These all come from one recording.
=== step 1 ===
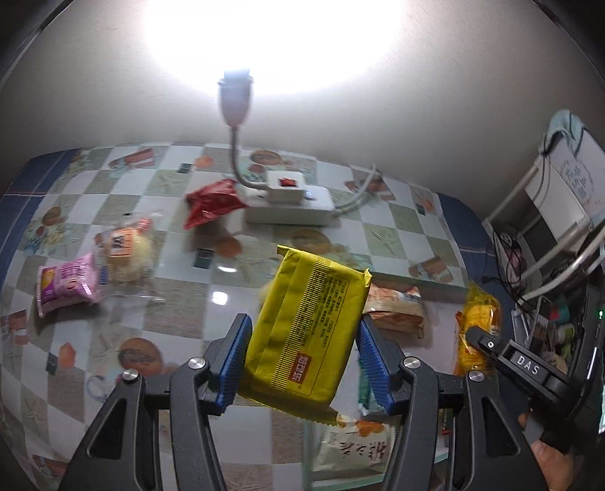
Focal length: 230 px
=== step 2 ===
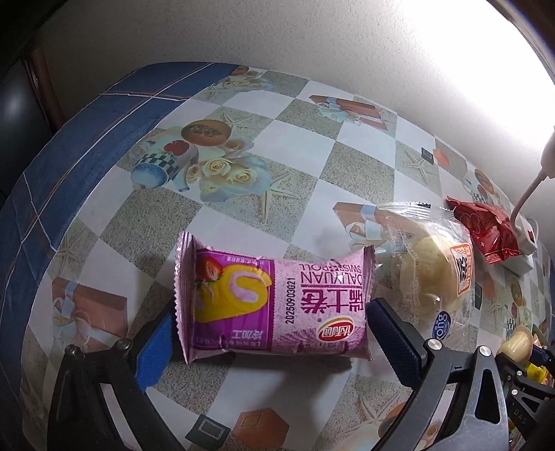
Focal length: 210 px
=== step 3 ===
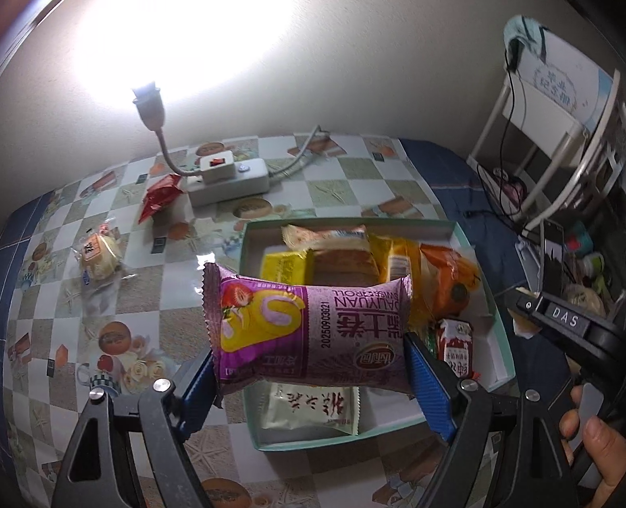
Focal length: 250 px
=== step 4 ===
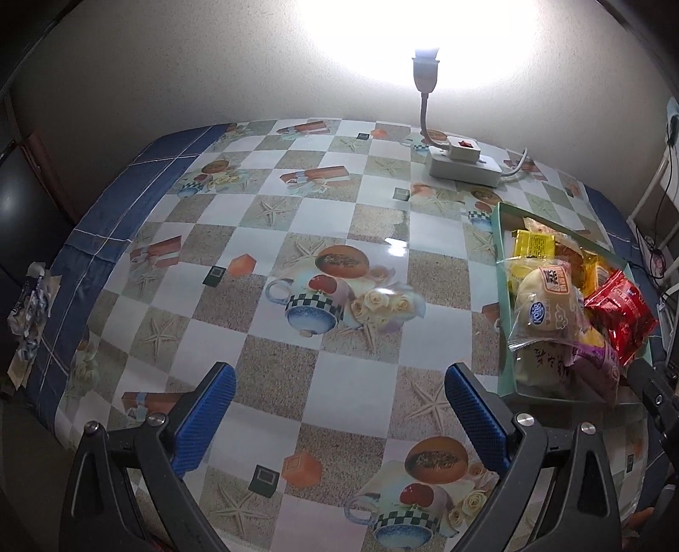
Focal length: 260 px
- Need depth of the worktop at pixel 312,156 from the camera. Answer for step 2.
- 17.6 cm.
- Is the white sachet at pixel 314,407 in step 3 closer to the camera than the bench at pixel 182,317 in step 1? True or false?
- True.
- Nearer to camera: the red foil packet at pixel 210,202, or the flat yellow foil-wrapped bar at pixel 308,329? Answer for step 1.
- The flat yellow foil-wrapped bar.
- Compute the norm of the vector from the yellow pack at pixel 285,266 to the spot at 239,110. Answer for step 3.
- 33.5 cm.
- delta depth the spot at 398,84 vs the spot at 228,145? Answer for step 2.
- 3.4 cm.
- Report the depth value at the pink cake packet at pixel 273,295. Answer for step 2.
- 8.8 cm.
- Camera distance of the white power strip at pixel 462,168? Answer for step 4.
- 31.6 cm.
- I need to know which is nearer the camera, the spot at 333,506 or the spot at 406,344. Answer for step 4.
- The spot at 333,506.
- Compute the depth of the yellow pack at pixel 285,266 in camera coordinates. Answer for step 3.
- 23.1 cm.
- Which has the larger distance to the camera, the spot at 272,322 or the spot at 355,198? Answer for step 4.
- The spot at 355,198.
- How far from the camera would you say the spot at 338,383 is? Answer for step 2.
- 10.2 cm.
